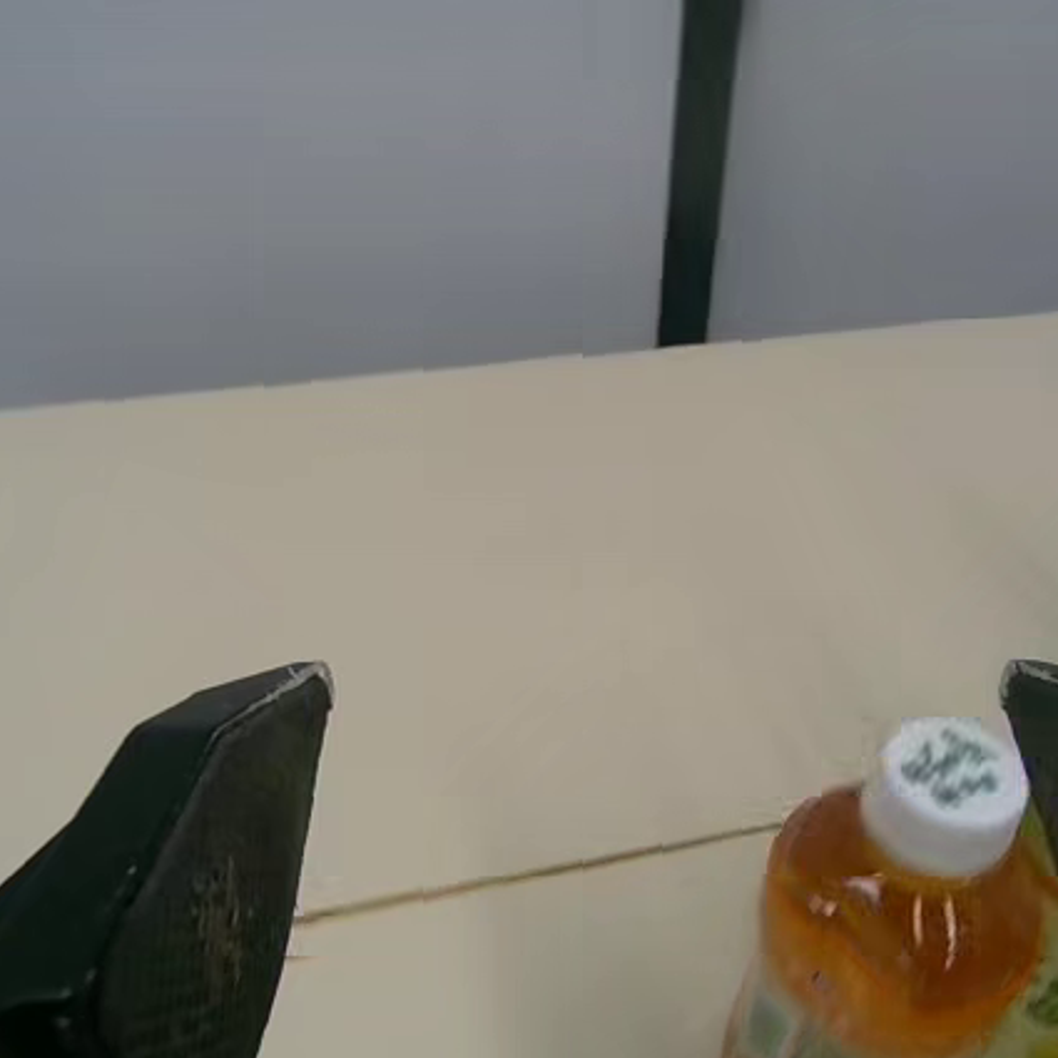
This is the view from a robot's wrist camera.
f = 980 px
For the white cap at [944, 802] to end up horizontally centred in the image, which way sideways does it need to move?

Left.

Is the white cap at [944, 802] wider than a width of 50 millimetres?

Nope.

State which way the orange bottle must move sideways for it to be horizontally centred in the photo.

Left.

